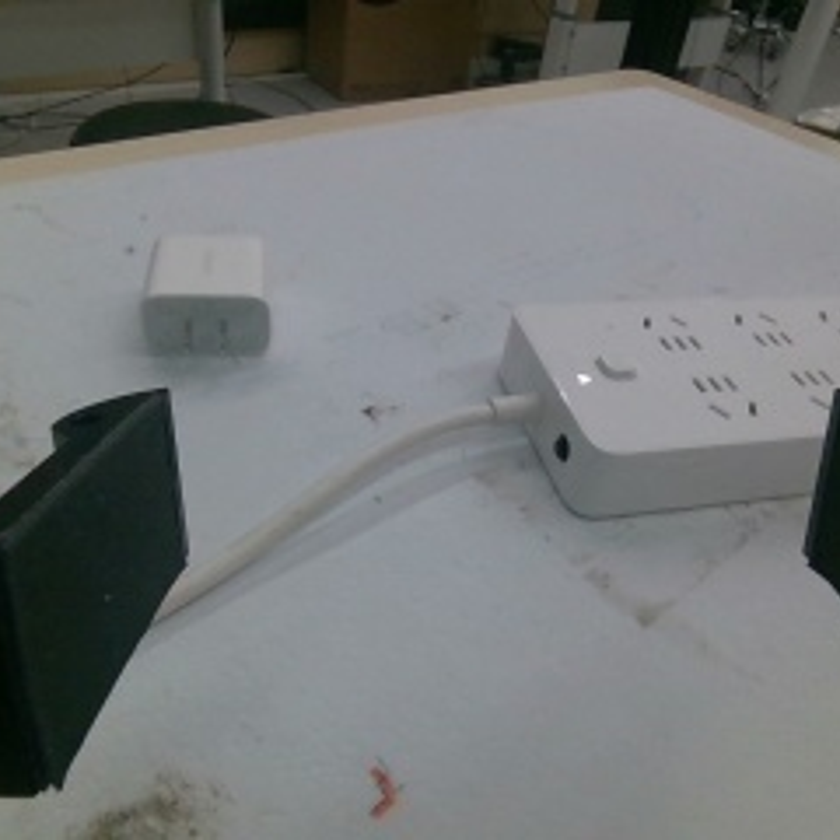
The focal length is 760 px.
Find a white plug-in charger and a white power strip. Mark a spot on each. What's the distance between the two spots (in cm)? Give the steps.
White plug-in charger: at (208, 320), depth ≈ 28.4 cm
White power strip: at (687, 386), depth ≈ 26.6 cm
Gap in the image plane ≈ 17.5 cm
Depth gap = 28.4 − 26.6 = 1.8 cm
Distance = √(gap in the image plane² + depth gap²) = √(17.5² + 1.8²) = 17.6 cm
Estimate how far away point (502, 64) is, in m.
2.89
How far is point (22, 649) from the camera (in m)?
0.06
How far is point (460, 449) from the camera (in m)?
0.27
